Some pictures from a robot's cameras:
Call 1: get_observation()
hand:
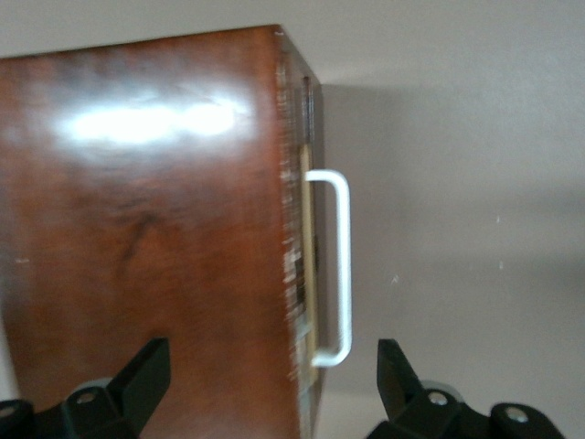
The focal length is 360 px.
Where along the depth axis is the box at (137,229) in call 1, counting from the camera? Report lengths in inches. 9.9 in
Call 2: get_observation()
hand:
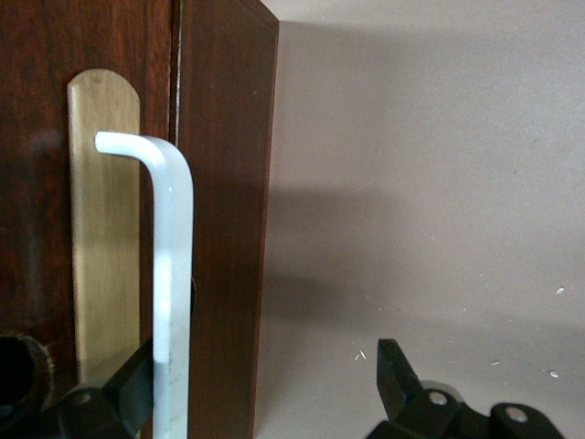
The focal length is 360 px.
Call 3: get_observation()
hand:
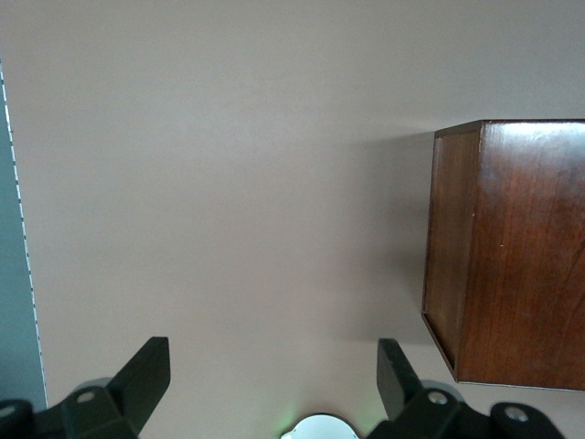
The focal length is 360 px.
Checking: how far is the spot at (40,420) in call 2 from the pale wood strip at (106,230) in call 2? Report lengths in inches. 2.4 in
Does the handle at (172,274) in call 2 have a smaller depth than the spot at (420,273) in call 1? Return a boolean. True
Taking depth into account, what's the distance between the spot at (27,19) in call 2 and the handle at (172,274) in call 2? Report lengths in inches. 3.4 in
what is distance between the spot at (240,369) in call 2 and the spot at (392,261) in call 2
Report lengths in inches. 5.5 in
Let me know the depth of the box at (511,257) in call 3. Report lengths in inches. 17.2 in
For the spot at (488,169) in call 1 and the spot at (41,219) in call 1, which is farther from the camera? The spot at (488,169) in call 1
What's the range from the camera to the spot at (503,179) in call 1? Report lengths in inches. 15.4 in
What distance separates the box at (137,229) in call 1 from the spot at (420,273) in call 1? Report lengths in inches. 12.8 in
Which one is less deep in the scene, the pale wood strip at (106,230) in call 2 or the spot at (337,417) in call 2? The pale wood strip at (106,230) in call 2
